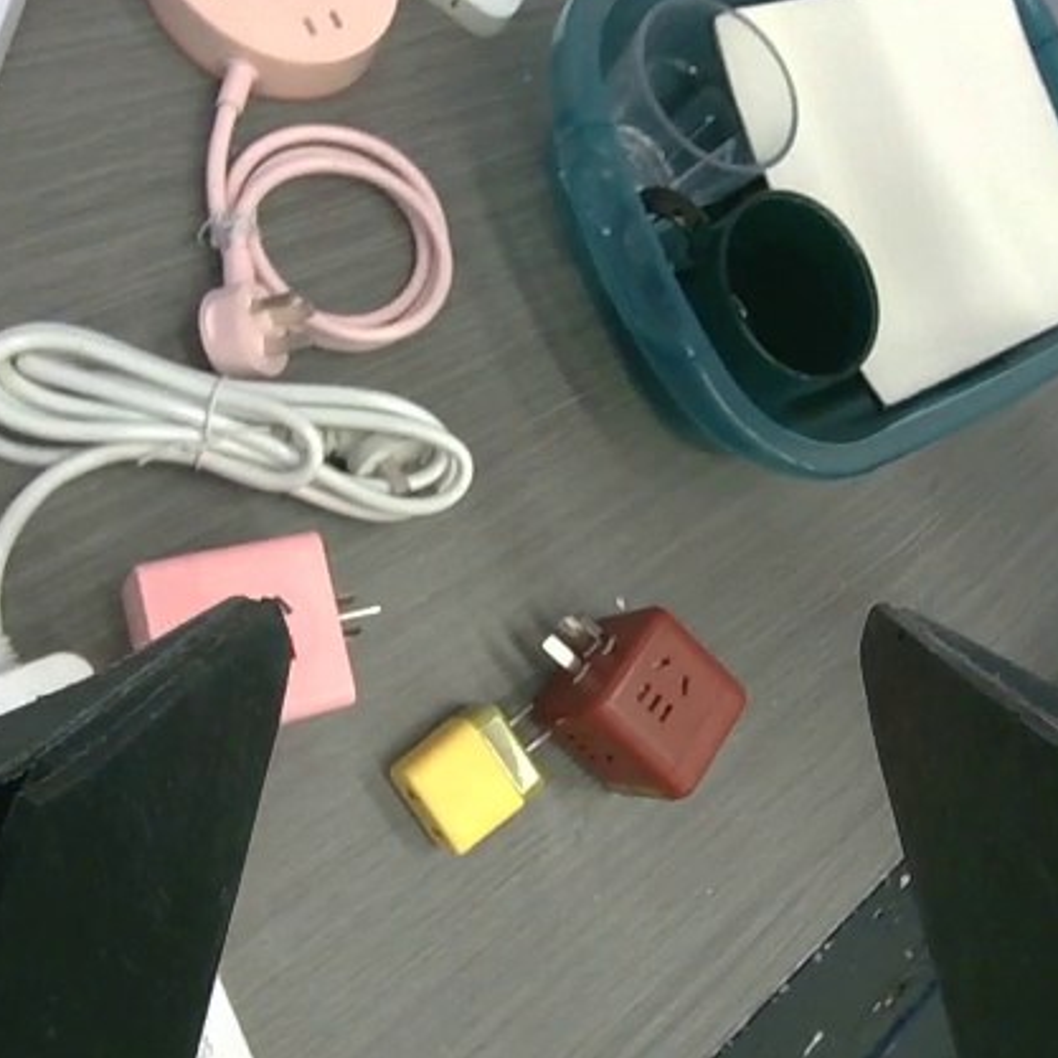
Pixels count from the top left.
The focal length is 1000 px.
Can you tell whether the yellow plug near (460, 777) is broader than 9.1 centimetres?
No.
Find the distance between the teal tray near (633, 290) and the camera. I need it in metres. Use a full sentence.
From the lens, the teal tray near (633, 290) is about 0.406 metres away.
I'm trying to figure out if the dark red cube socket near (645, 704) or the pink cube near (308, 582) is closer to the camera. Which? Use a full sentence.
Depth-wise, of the dark red cube socket near (645, 704) and the pink cube near (308, 582), the nearer is the pink cube.
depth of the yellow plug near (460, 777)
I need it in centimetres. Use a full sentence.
From the viewpoint of this photo, the yellow plug near (460, 777) is 37.4 centimetres away.
